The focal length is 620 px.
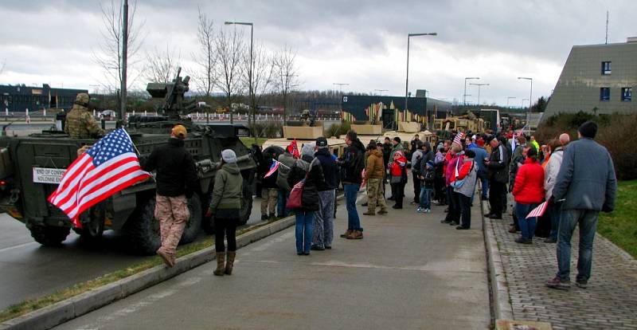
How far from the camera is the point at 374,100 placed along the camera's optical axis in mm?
54281

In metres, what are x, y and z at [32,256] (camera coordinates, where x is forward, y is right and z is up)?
(9.80, -4.50, -1.43)

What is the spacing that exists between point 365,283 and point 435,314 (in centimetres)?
147

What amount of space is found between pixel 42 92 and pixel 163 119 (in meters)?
36.0

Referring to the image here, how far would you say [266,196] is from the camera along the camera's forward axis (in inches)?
528

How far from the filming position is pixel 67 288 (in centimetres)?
716

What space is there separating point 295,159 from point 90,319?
638 centimetres

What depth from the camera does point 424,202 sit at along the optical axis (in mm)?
15227

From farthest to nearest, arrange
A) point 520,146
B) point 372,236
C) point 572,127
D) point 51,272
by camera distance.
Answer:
point 572,127 > point 520,146 > point 372,236 > point 51,272

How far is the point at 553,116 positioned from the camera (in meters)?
47.7

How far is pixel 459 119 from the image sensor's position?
41750 mm

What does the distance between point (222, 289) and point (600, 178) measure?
4.49 meters

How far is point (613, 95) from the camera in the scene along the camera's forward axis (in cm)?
5084

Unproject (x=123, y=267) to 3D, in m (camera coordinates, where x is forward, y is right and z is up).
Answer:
(9.04, -2.83, -1.48)

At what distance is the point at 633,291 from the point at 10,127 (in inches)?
1226

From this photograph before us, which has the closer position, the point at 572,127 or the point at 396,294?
the point at 396,294

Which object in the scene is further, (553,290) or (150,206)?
(150,206)

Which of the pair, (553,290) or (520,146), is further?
(520,146)

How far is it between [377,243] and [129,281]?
4.73 m

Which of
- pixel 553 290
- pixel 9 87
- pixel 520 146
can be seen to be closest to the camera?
pixel 553 290

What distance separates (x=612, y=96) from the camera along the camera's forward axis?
50.8m

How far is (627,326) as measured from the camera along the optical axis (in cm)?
565

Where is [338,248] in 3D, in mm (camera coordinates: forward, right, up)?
(10297, 335, -1373)
